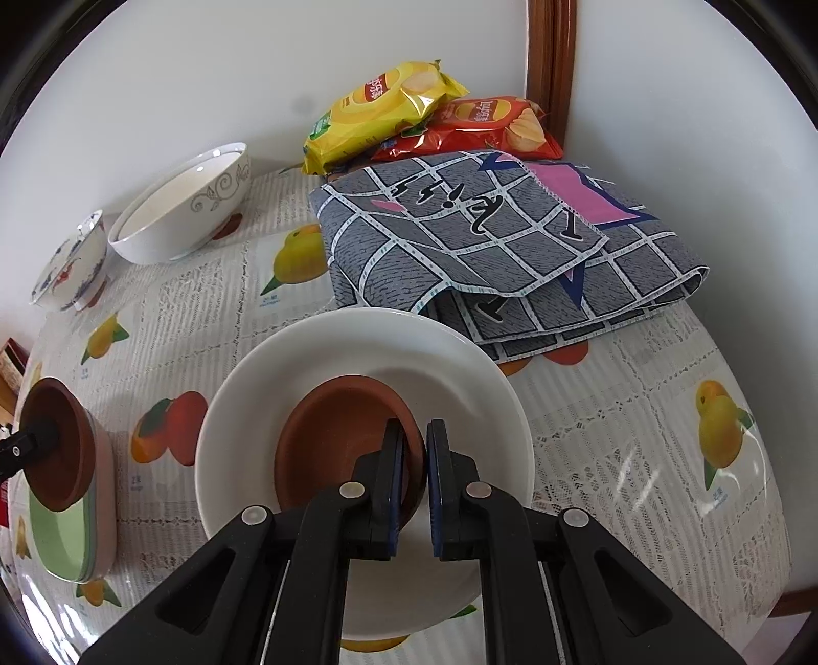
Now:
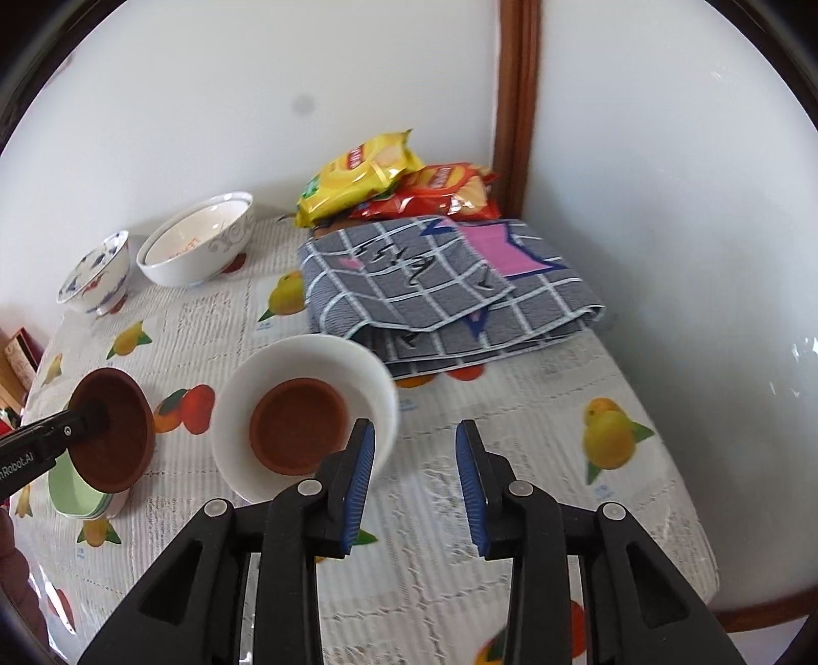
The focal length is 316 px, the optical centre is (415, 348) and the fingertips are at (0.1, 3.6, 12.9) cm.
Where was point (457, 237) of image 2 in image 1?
[525, 174]
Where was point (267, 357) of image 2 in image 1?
[284, 346]
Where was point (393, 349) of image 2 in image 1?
[473, 324]
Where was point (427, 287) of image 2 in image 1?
[500, 236]
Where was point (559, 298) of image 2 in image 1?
[663, 255]
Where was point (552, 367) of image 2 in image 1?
[656, 342]
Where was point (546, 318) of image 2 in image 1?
[655, 280]
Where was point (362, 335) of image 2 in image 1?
[427, 307]
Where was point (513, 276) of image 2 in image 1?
[601, 225]
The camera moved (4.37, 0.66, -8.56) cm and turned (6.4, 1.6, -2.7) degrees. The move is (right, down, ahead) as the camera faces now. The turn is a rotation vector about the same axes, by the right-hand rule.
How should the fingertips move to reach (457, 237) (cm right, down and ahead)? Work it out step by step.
Same point in image 1: (525, 174)
Lens distortion: too large to triangulate
Estimated depth ≈ 31.5 cm
Right of the camera ≈ 4.4 cm
Down from the camera ≈ -11.7 cm
From the fingertips = (right, down, depth) - fingertips = (4.4, -11.7, 31.5) - (0.1, 3.6, 12.9) = (4.3, -15.3, 18.6) cm
Is that point where the fingertips would close? no
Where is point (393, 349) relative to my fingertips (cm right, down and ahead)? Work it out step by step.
Same point in image 1: (473, 324)
Lens distortion: small
Without the rotation = (473, 324) rotated by (-6.4, -1.6, 2.7) degrees = (464, 362)
Parallax in x = 464 - 393 = 71 px
Pixels from centre = 464 - 415 = 49 px
Depth = (focal length × move right - pixels from centre × move ahead) / parallax = (316 × 4.37 - 49 × (-8.56)) / 71 = (1380.92 - (-419.44)) / 71 = 1800.36 / 71 = 25.4 cm
Right of the camera = (x - centre x) × depth / focal length = (393 - 415) × 25.4 / 316 = -1.8 cm
Down from the camera = (y - centre y) × depth / focal length = (349 - 348) × 25.4 / 316 = 0.1 cm
From the fingertips = (right, down, depth) - fingertips = (-1.8, 0.1, 25.4) - (0.1, 3.6, 12.9) = (-1.9, -3.5, 12.5) cm
Is that point where the fingertips would close? no
